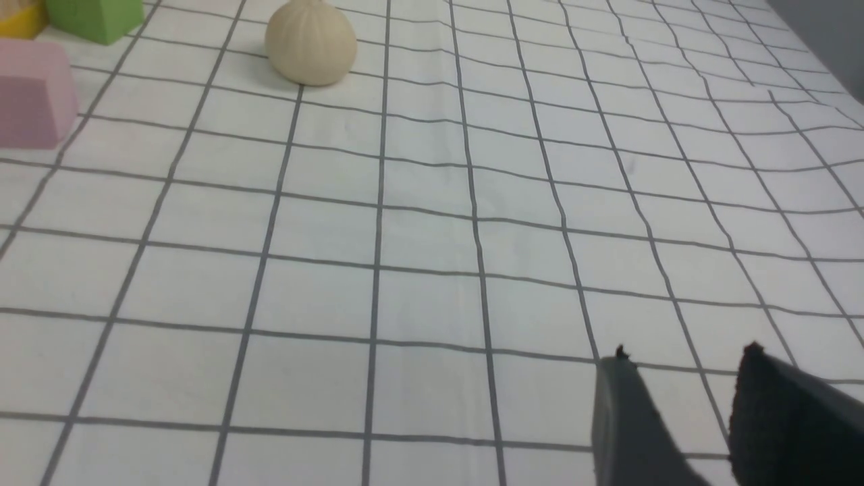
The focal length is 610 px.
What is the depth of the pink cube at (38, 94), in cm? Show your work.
Actual size ≈ 4.7 cm
Opposite edges: (38, 42), (38, 148)
Apparent size = 148 − 42 = 106 px
Distance from the camera = focal length × actual size / apparent size = 610 × 4.7 / 106 = 27.0 cm
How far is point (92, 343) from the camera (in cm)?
22.2
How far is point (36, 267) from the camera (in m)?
0.239
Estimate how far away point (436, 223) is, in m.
0.300
